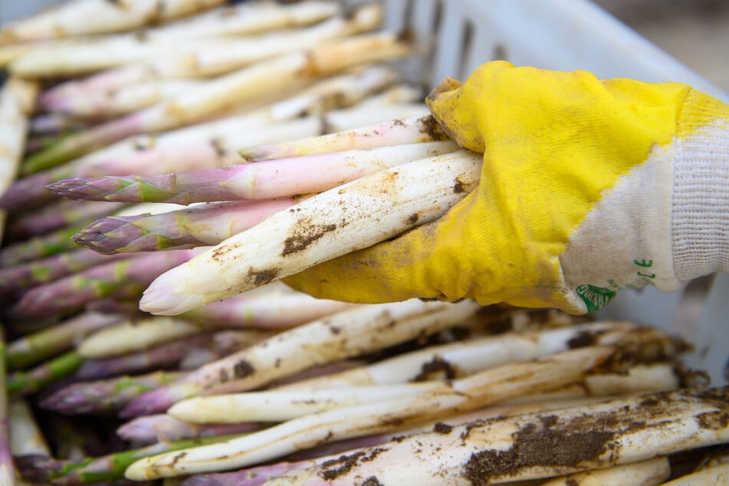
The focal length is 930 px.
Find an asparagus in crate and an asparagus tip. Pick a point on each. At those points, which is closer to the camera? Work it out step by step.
Asparagus in crate: pixel (382, 415), depth ≈ 44.7 cm
Asparagus tip: pixel (85, 188), depth ≈ 37.1 cm
Compare the depths: 37.1 < 44.7
Closer: asparagus tip
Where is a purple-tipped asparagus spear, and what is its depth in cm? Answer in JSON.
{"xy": [250, 178], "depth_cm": 37.7}
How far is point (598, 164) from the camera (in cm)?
36.2
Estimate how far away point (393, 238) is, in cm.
38.8
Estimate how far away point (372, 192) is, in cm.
37.5
